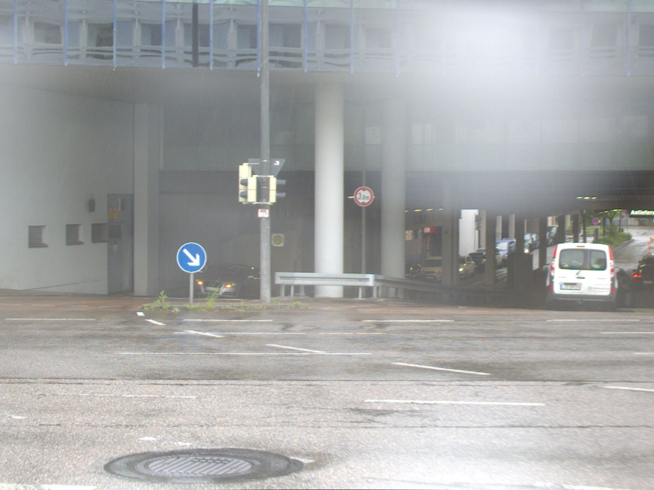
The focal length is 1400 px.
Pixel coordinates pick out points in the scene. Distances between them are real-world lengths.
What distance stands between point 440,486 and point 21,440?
3.25 metres

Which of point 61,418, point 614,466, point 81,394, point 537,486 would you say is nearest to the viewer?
point 537,486

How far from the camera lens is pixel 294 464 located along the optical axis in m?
8.72

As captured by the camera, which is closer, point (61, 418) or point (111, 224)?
point (61, 418)

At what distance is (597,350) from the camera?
16.4 meters

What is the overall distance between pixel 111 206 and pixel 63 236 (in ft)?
11.4

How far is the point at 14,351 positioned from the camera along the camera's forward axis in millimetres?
16768

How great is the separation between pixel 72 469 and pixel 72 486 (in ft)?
1.40

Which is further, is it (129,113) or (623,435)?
(129,113)

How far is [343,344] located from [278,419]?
6.61 metres

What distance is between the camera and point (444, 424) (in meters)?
10.6

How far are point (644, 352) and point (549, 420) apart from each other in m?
5.41

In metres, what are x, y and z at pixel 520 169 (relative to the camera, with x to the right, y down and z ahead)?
(6.61, -2.56, 47.78)

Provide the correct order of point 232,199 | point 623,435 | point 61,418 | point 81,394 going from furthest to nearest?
point 232,199 → point 81,394 → point 61,418 → point 623,435

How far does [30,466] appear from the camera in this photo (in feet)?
28.8

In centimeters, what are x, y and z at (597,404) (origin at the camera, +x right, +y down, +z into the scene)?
(227, 133, 1178)

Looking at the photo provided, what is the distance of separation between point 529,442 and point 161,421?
111 inches

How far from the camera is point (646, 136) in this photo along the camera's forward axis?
147 feet

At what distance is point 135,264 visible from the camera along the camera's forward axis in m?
48.0

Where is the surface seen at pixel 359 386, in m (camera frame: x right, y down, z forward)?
(0.31, 1.31, 13.07)

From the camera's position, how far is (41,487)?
809 centimetres

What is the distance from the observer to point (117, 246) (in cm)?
4638

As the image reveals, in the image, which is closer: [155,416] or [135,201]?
[155,416]
